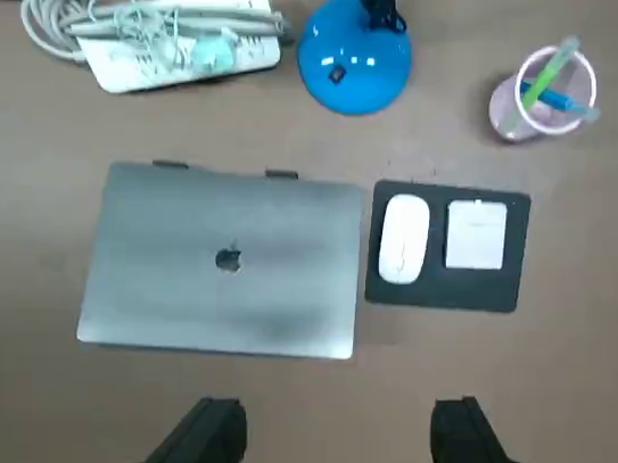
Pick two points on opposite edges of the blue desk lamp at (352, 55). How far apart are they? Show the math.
True size ≈ 13.6 cm
Edges: (300, 65), (409, 45)
Size in the image = √((409 - 300)² + (65 - 45)²) = 111 px
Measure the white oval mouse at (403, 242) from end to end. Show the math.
True size ≈ 11.5 cm
Edges: (398, 284), (410, 195)
Size in the image = √((410 - 398)² + (284 - 195)²) = 90 px
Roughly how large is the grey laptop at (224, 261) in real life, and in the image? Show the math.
True size ≈ 30.8 cm
Edges: (92, 251), (358, 272)
Size in the image = √((358 - 92)² + (272 - 251)²) = 267 px
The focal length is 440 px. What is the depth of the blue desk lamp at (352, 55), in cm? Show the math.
Distance = focal length × true size / size in the image = 440 × 13.6 / 111 = 53.9 cm
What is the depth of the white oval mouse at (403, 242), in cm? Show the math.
Distance = focal length × true size / size in the image = 440 × 11.5 / 90 = 56.2 cm
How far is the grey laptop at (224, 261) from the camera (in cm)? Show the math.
Distance = focal length × true size / size in the image = 440 × 30.8 / 267 = 50.8 cm
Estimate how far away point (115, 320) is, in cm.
50.0
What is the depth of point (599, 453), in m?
0.643
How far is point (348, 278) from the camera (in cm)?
52.3
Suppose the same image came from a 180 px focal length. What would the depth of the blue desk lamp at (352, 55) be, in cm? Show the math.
Distance = focal length × true size / size in the image = 180 × 13.6 / 111 = 22.1 cm
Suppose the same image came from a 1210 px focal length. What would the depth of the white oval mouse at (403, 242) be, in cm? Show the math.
Distance = focal length × true size / size in the image = 1210 × 11.5 / 90 = 154.6 cm
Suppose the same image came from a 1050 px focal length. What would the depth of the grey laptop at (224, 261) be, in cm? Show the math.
Distance = focal length × true size / size in the image = 1050 × 30.8 / 267 = 121.1 cm
